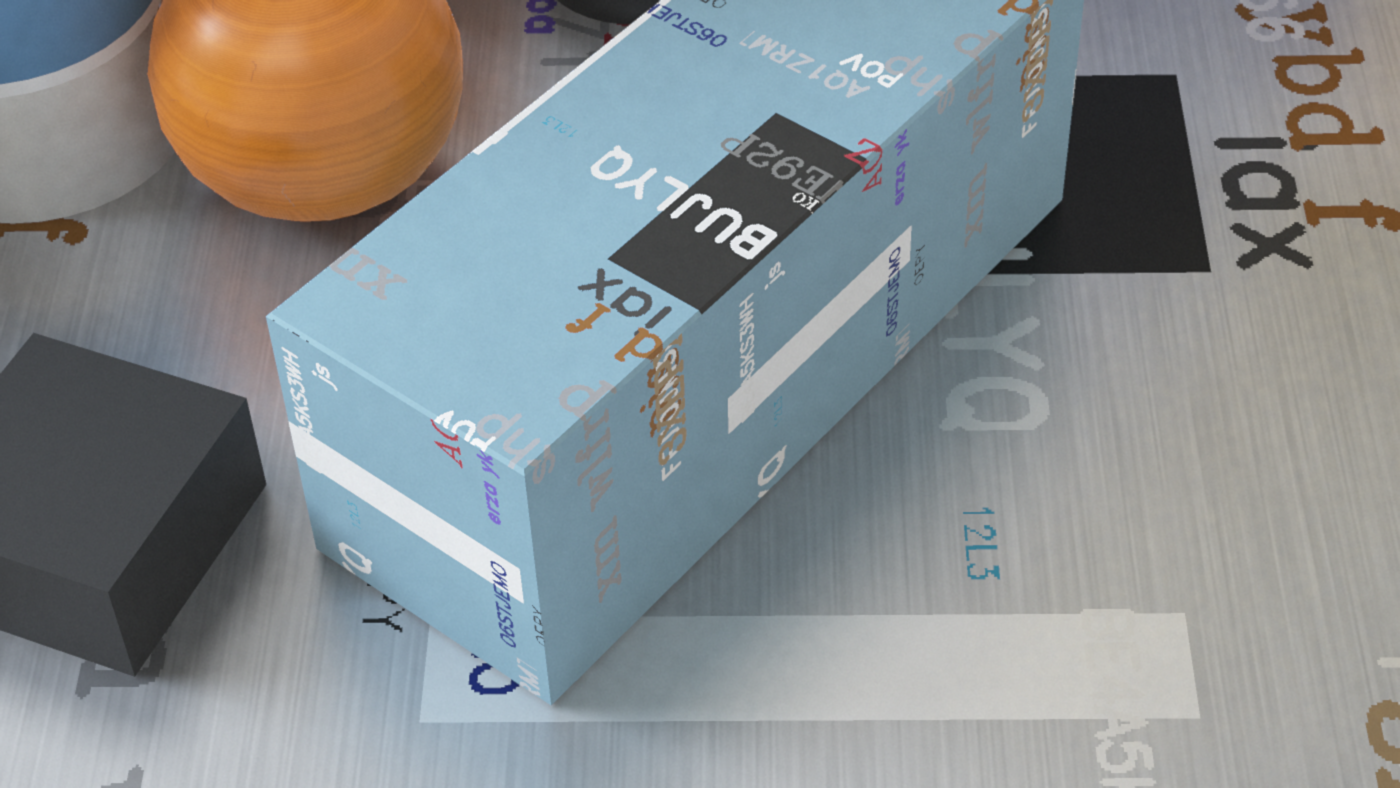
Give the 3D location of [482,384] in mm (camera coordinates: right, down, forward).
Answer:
(-41, -2, 482)

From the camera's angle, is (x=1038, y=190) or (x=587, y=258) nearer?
(x=587, y=258)

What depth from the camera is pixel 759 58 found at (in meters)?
0.54

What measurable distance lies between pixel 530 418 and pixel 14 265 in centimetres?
19.4

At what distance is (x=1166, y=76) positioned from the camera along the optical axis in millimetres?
649

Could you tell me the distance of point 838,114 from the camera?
0.53 m

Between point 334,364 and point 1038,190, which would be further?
point 1038,190

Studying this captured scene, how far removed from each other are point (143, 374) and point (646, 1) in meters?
0.18

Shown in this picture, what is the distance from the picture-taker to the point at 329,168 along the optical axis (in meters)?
0.58

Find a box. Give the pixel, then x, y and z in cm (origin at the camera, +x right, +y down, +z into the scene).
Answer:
[658, 301], at (-0.8, -1.8, 49.6)

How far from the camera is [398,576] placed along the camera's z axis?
1.741ft

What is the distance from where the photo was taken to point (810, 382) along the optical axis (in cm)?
54.9

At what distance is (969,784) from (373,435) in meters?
0.14

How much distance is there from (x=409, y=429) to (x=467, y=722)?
69 millimetres

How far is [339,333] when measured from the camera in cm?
49.2

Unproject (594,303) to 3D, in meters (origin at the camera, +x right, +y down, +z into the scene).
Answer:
(-0.021, -0.018, 0.496)

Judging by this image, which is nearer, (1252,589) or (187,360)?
(1252,589)

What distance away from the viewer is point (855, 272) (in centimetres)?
54.2
